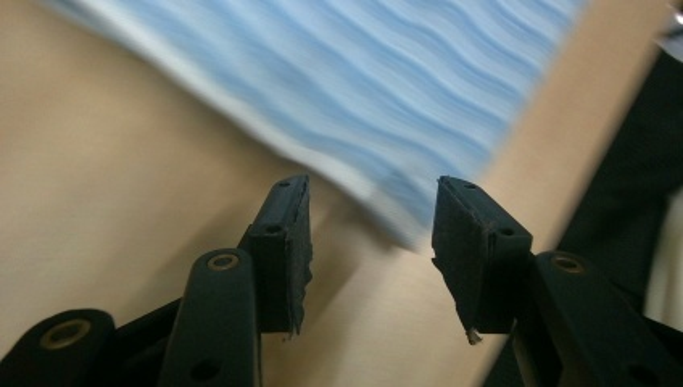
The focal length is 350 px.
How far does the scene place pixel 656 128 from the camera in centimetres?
22.1

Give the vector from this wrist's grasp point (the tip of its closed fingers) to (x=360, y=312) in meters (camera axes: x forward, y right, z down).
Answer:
(0.032, -0.002, 0.042)

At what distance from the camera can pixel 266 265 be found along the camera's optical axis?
0.250 ft

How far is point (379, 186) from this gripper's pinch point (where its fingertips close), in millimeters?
46

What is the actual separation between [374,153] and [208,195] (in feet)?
0.24

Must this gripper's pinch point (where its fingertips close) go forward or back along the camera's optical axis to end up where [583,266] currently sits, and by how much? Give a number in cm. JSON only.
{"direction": "back", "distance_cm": 4.5}

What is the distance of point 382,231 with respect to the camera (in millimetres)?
155

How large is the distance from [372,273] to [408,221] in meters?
0.03

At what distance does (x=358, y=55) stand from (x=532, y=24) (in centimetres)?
10.9

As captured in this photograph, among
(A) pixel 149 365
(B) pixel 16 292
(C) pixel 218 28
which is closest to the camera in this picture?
(A) pixel 149 365

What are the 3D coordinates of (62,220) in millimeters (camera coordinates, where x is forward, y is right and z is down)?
(127, -102, 10)

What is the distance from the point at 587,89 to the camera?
0.648 feet

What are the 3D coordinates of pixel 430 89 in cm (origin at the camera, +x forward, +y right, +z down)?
(17.5, 4.5, -5.2)

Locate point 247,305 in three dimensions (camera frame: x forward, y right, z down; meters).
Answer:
(0.060, -0.016, 0.019)

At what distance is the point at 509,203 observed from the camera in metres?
0.17

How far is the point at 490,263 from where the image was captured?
0.07m

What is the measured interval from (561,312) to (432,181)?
11.0 centimetres

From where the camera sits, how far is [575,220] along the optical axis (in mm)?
198

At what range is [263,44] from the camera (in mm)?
160

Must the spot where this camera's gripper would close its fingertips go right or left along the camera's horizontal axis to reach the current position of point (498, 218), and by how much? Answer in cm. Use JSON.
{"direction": "right", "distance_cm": 2.6}

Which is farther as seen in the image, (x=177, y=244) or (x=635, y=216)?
(x=635, y=216)

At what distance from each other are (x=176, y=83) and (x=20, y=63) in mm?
57

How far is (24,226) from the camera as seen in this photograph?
124 mm

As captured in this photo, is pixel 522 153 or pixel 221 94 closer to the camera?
pixel 221 94

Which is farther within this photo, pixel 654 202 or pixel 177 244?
pixel 654 202

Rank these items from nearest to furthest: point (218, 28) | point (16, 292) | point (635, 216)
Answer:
1. point (16, 292)
2. point (218, 28)
3. point (635, 216)

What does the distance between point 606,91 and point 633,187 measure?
62mm
